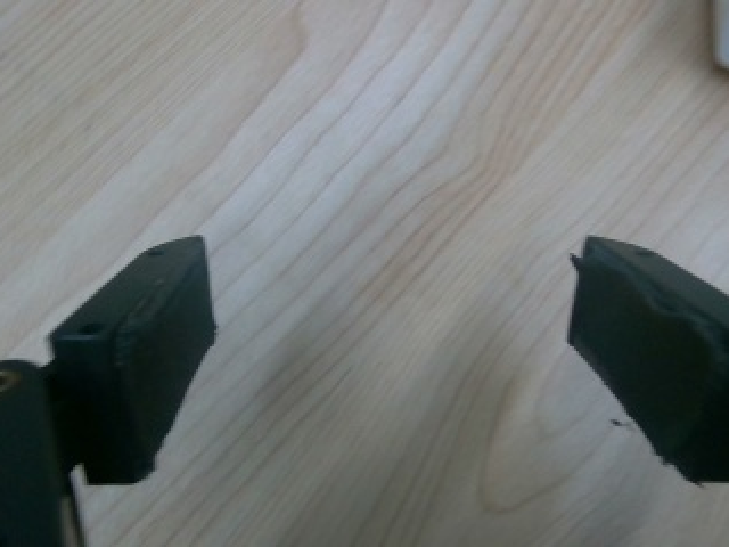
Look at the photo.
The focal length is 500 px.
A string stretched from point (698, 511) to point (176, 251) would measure 12.9 cm.
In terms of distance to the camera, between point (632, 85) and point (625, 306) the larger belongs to point (632, 85).
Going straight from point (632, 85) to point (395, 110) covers 6.9 cm.
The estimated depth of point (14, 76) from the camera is 15.1 cm.
